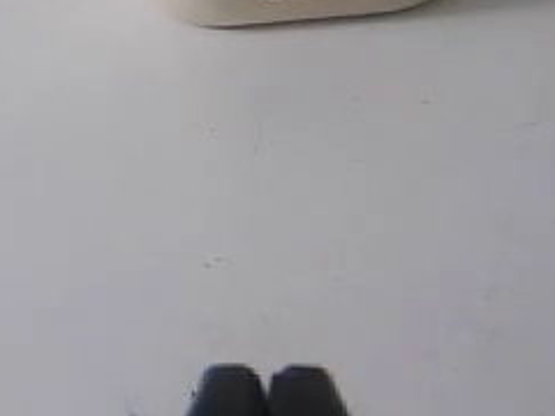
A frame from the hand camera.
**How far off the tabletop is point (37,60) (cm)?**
0.0 cm

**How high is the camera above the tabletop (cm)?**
25.0 cm

